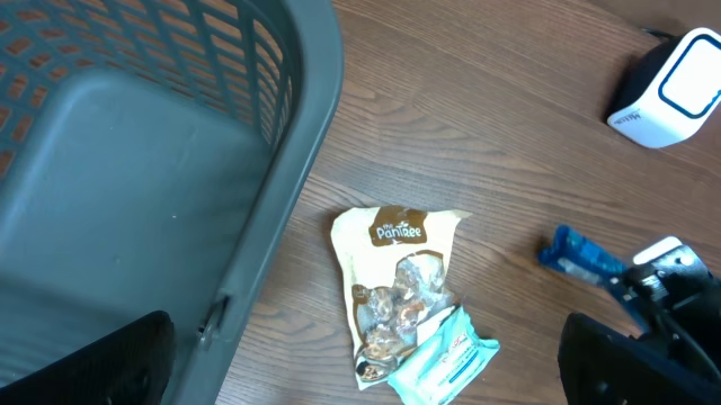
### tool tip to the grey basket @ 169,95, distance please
386 millimetres

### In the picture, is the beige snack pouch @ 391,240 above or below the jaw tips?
above

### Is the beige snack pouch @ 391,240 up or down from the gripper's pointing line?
down

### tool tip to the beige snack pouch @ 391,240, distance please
309 millimetres

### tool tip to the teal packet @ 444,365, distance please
361 millimetres

